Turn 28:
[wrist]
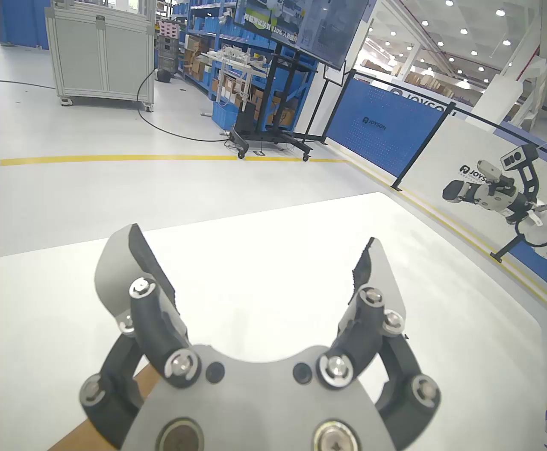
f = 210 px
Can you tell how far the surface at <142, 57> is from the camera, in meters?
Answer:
2.14
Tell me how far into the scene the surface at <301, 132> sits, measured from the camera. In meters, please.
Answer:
3.24
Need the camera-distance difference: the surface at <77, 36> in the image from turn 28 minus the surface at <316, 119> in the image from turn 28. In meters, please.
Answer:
-1.56
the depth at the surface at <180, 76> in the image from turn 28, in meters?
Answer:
4.84
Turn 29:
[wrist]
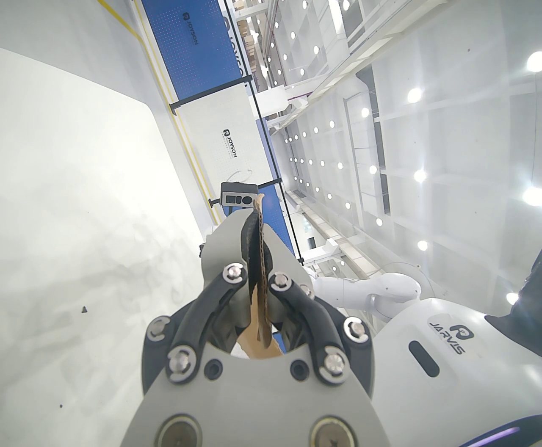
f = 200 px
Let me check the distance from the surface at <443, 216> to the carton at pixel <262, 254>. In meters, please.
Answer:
5.11
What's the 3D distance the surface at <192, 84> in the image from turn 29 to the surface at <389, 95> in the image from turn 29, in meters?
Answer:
3.89
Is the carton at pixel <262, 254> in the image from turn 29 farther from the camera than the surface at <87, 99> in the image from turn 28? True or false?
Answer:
false
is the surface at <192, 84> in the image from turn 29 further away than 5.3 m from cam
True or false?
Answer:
false
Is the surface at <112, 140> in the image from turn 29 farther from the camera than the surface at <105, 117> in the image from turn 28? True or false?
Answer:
false
